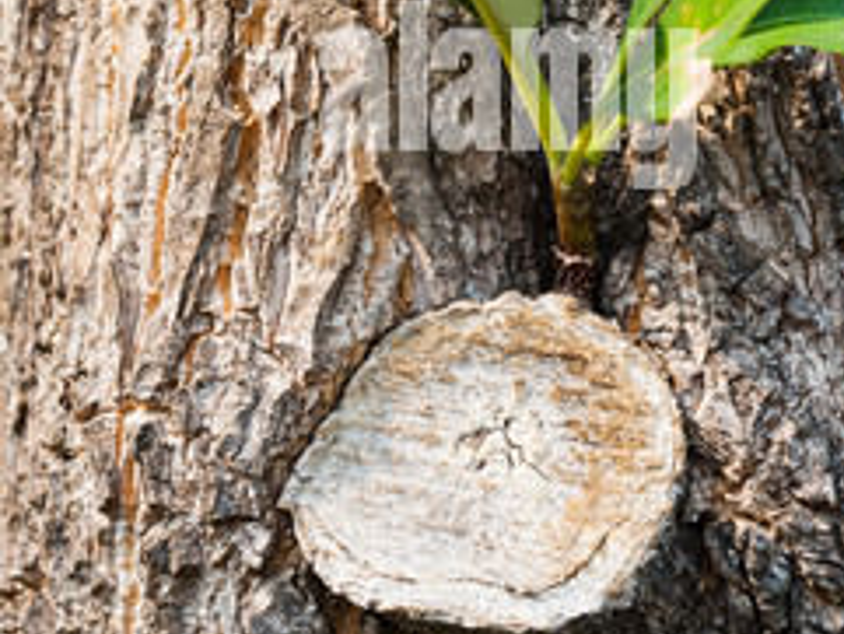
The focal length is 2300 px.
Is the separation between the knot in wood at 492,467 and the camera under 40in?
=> yes
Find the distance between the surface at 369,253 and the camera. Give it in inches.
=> 20.1in from the camera.
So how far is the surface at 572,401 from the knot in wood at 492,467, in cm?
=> Looks like 2.2cm.
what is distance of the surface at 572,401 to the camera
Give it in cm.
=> 49.3cm or so.
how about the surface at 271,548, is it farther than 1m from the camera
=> no
